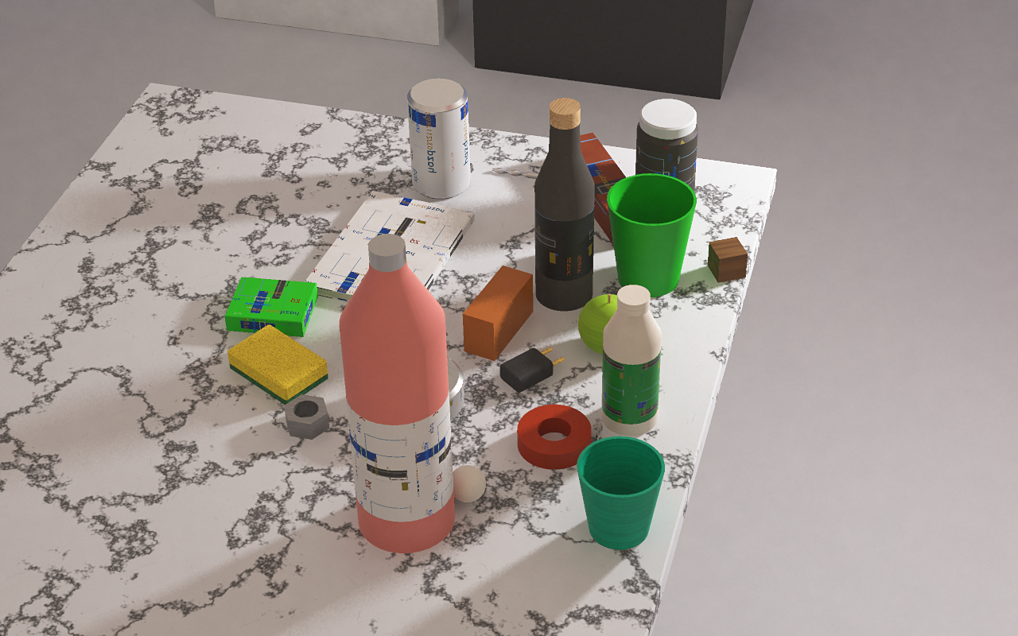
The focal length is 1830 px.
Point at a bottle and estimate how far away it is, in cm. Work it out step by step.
Position in the image: (564, 215)
Edge pixels: (534, 204), (593, 204)
Size in pixels = 593 - 534 = 59 px
Physical size: about 5.9 cm
Distance from the camera = focal length * physical size / size in pixels = 1830 * 5.9 / 59 = 183.0 cm
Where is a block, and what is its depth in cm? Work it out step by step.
Position in the image: (498, 312)
Edge pixels: (467, 352), (528, 273)
Size in pixels = sqrt((528 - 467)^2 + (352 - 273)^2) = 100 px
Physical size: about 10.2 cm
Distance from the camera = focal length * physical size / size in pixels = 1830 * 10.2 / 100 = 186.7 cm
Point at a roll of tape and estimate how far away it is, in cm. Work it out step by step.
Position in the image: (553, 449)
Edge pixels: (517, 437), (590, 437)
Size in pixels = 590 - 517 = 73 px
Physical size: about 6.9 cm
Distance from the camera = focal length * physical size / size in pixels = 1830 * 6.9 / 73 = 173.0 cm
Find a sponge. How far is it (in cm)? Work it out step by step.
Position in the image: (277, 364)
Edge pixels: (261, 389), (294, 340)
Size in pixels = sqrt((294 - 261)^2 + (389 - 340)^2) = 59 px
Physical size: about 6.1 cm
Distance from the camera = focal length * physical size / size in pixels = 1830 * 6.1 / 59 = 189.2 cm
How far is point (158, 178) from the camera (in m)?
2.090
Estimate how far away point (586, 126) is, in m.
3.779
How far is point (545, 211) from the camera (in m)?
1.821
